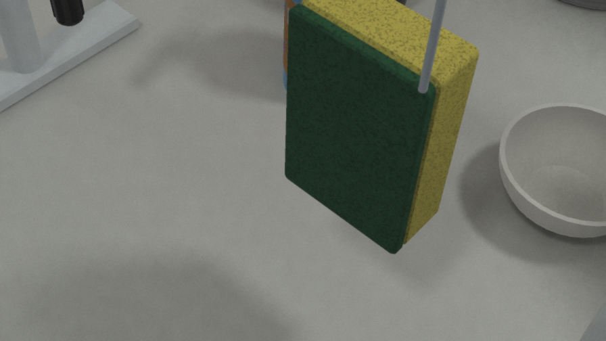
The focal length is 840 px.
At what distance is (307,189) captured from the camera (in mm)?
377

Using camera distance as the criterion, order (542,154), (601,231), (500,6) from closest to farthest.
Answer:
(601,231) → (542,154) → (500,6)

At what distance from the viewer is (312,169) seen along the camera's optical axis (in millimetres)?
364

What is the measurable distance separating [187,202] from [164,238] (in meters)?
0.03

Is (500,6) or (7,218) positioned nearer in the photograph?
(7,218)

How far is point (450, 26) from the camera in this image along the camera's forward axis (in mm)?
600

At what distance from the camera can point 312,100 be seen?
0.33 meters

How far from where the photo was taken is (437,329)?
0.45m

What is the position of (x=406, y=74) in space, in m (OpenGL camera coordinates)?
(0.036, 0.033, -0.288)

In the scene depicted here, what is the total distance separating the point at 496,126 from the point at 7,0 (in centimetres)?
31.1

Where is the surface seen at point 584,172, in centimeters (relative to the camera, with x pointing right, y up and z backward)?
(17.2, -0.1, -51.3)

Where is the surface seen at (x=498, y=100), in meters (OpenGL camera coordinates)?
(0.129, 0.046, -0.556)

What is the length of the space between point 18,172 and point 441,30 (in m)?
0.30

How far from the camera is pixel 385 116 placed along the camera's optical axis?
0.31 meters

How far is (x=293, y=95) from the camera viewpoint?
1.115 ft

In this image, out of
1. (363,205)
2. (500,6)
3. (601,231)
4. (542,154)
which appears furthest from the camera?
(500,6)

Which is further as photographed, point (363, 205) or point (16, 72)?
point (16, 72)

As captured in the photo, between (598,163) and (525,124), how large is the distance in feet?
0.17

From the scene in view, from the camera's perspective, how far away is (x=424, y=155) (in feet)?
1.04

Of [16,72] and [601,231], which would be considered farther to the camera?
[16,72]

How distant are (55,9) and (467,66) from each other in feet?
0.80

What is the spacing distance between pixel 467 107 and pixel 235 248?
186 millimetres

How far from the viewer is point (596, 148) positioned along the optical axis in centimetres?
51.1
